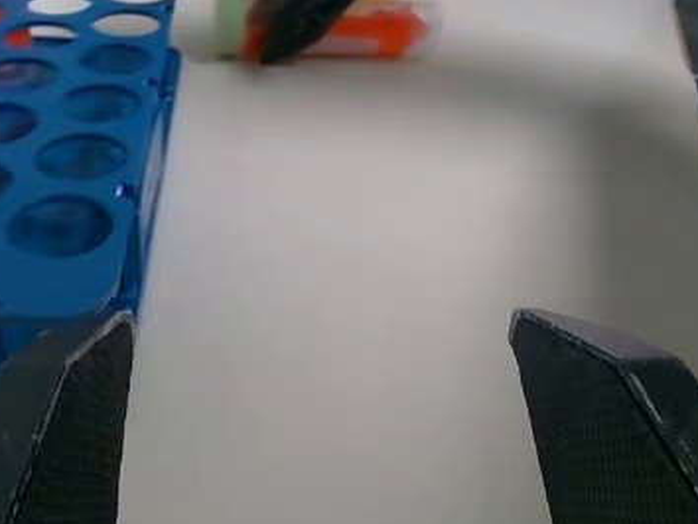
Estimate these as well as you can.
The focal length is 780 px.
<question>Could you tell me how far apart the spot at 655,416 and the spot at 46,170 really are? In mm, please.</question>
<answer>My estimate is 196 mm.</answer>
<question>Where along the depth axis is the spot at 626,170, counting from the camera? In mm, please.</question>
<answer>Roughly 357 mm.</answer>
<question>Tell me which of the spot at 109,276 and the spot at 46,170 sits nearer to the lens.</question>
<answer>It looks like the spot at 109,276 is nearer.</answer>
<question>Is the spot at 499,150 less than 210 mm away from where the picture was taken?</question>
<answer>No</answer>
<question>Which has the larger depth value, the spot at 16,119 or the spot at 655,416?</question>
<answer>It would be the spot at 16,119.</answer>
<question>What is the Euclidean distance between the spot at 499,150 and the spot at 626,170? In mm, please.</question>
<answer>Around 55 mm, point to point.</answer>
